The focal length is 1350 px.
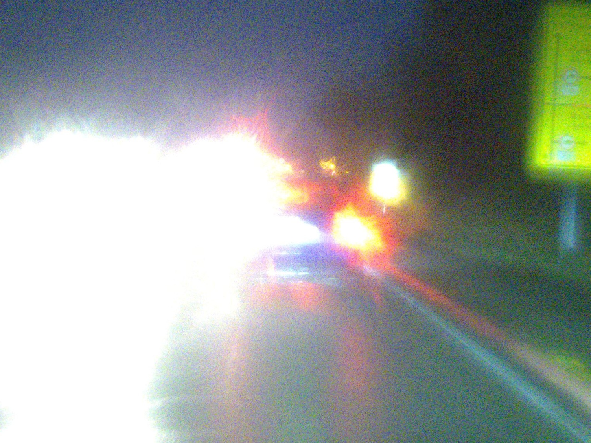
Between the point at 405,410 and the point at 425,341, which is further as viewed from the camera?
the point at 425,341

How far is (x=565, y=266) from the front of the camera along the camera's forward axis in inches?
991

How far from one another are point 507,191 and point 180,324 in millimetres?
14644

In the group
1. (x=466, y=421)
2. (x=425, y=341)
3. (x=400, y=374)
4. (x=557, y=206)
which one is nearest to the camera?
(x=466, y=421)

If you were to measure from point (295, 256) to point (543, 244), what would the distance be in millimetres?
13031

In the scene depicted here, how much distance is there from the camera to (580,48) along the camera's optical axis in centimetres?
2842

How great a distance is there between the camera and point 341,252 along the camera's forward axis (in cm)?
1678

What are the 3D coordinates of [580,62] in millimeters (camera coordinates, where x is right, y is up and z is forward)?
(6029, 3333, 28403)

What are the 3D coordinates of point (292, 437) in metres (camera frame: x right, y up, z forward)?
(-0.02, -1.34, 8.44)

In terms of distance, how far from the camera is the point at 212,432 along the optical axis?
8422mm

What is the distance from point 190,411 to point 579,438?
2.71m

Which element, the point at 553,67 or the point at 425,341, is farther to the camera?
the point at 553,67

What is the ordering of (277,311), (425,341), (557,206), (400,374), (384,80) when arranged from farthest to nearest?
(384,80) > (557,206) > (277,311) > (425,341) > (400,374)

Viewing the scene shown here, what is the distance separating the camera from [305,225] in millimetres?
16707

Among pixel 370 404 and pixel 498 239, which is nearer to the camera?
pixel 370 404

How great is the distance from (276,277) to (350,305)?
99cm

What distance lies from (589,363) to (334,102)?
5270 centimetres

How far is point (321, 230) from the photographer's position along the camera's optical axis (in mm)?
16780

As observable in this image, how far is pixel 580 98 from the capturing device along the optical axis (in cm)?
2845

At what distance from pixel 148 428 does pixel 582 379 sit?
351cm

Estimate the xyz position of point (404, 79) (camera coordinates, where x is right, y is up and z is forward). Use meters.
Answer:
(5.17, 6.67, 63.62)

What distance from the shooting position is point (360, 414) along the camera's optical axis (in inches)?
365

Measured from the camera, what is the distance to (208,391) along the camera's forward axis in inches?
403
